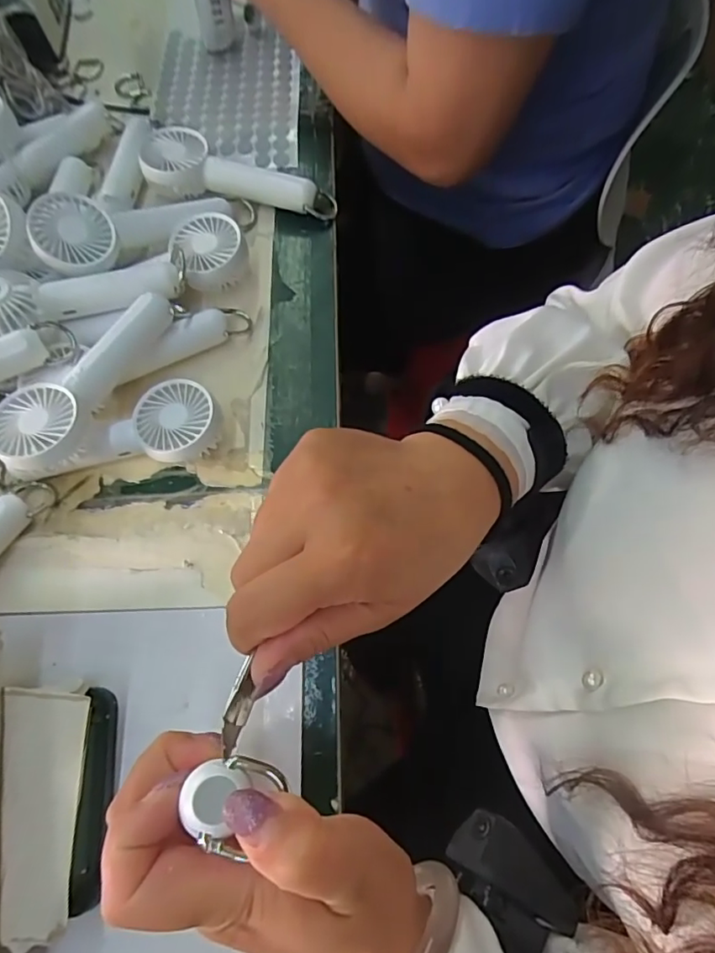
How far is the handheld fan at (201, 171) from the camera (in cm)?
43.8
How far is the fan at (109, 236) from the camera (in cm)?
40.4
